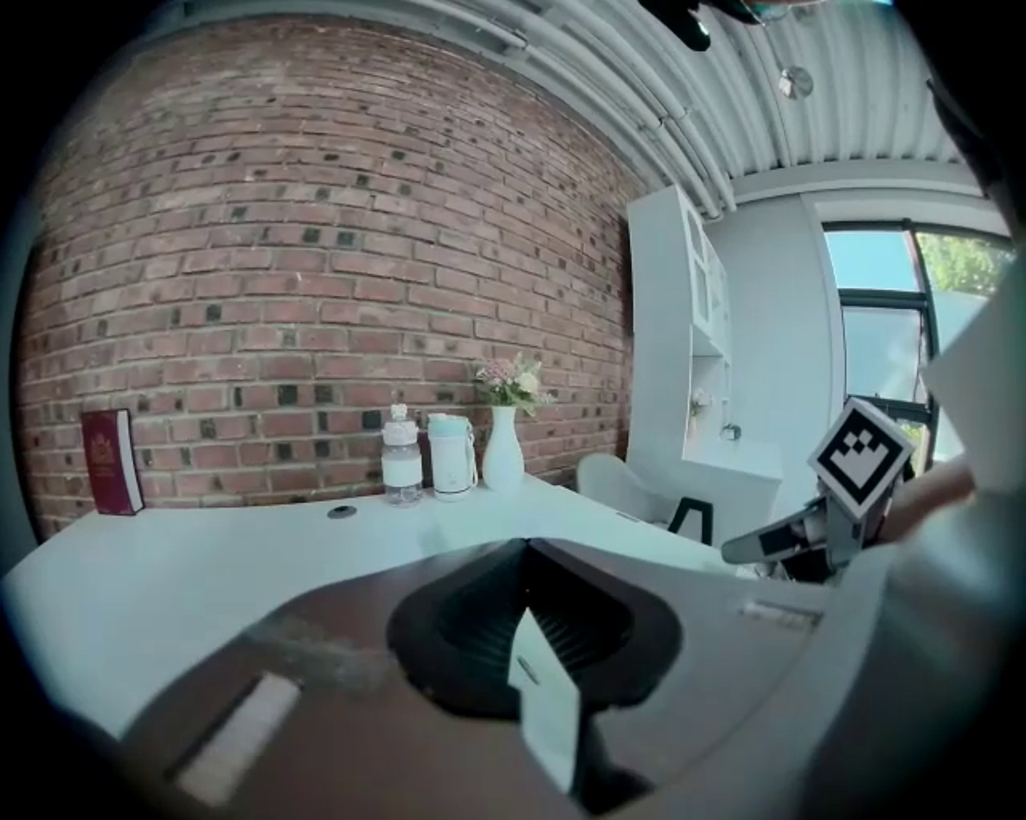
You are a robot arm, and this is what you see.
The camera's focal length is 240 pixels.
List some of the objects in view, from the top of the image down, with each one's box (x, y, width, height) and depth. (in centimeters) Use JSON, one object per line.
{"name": "white cabinet", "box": [627, 187, 154, 358], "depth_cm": 79.9}
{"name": "flower bouquet", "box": [476, 354, 77, 62], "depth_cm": 50.3}
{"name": "flower bouquet", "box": [689, 388, 24, 30], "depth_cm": 117.8}
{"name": "white flower vase", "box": [483, 405, 41, 87], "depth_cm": 55.0}
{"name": "clear plastic bottle", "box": [382, 405, 41, 101], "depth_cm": 43.9}
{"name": "white chair", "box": [576, 453, 137, 92], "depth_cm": 75.3}

